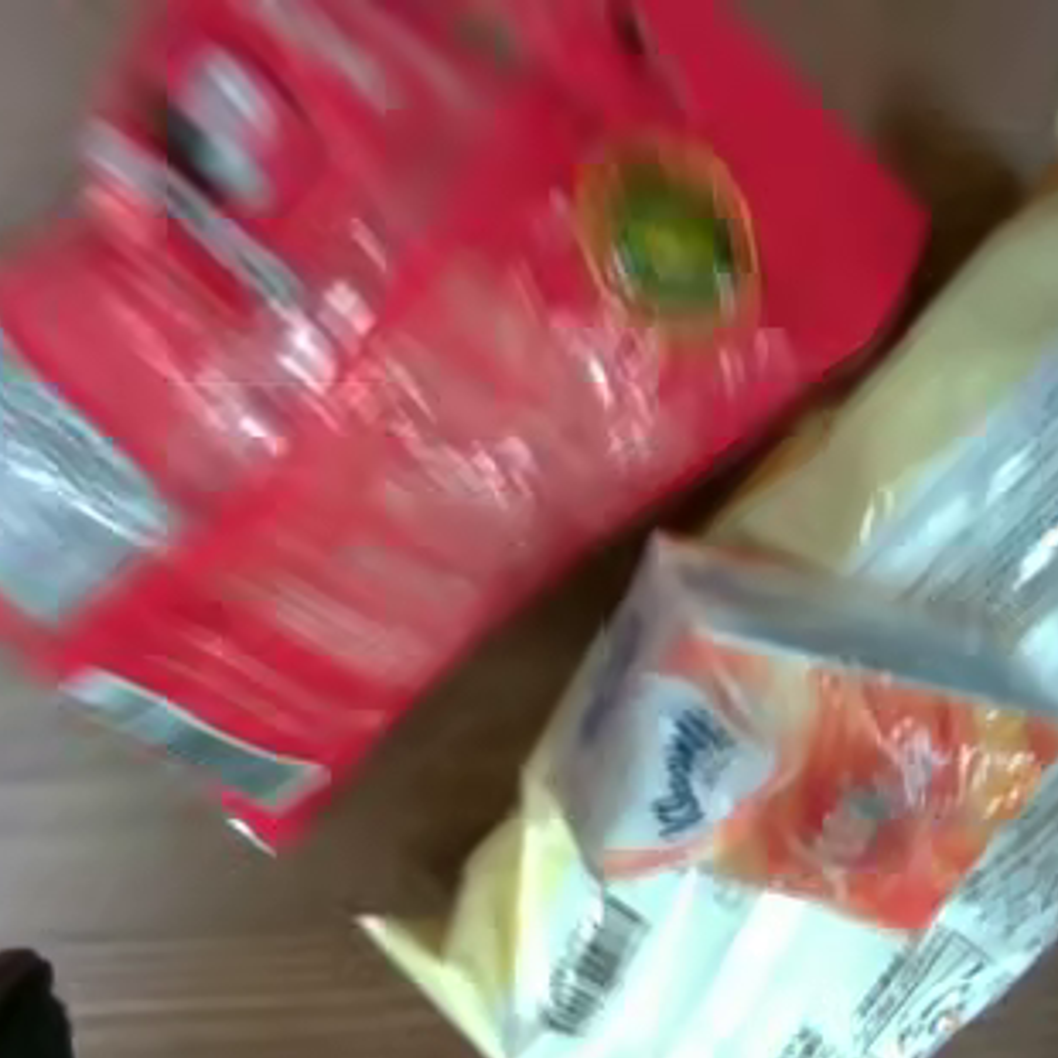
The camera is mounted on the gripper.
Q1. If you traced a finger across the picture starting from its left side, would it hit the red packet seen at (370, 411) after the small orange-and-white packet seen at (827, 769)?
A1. no

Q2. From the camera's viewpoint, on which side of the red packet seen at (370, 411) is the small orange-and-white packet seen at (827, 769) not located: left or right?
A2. left

